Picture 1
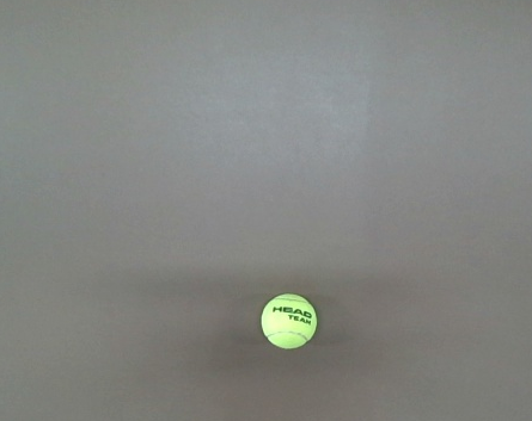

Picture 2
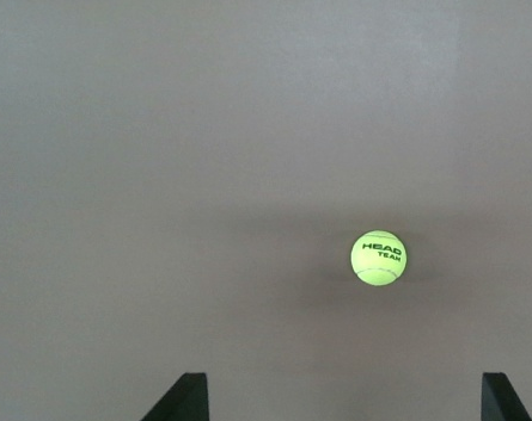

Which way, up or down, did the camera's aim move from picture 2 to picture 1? Up
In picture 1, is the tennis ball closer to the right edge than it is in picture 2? No
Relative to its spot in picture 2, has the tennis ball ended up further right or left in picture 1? Left
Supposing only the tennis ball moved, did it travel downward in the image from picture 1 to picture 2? No
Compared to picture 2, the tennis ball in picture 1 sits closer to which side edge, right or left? Left
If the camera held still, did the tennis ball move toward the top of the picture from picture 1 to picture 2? Yes
